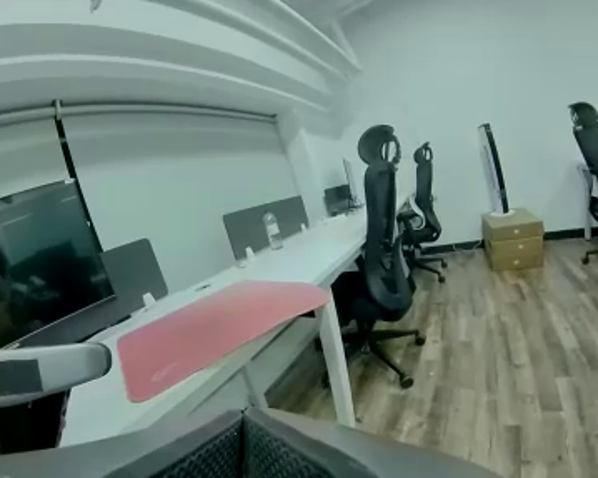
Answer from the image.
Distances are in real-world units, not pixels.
The Euclidean distance from point (179,95) to point (67,253) measures fifty inches.
Between point (179,95) and point (67,253), the greater distance from the camera belongs to point (179,95).
The Euclidean distance from point (80,217) to point (473,219) measures one hundred twenty-six inches.
The camera's distance to point (137,387) comes out to twelve inches.
Between point (137,387) and point (79,165), the distance is forty-four inches.
Measured from the camera, point (473,219) is one hundred one inches away.
Point (124,268) and point (79,165) differ in depth, and the closer of them is point (124,268).
Along the camera's viewing axis, point (80,217) is twenty-one inches out.
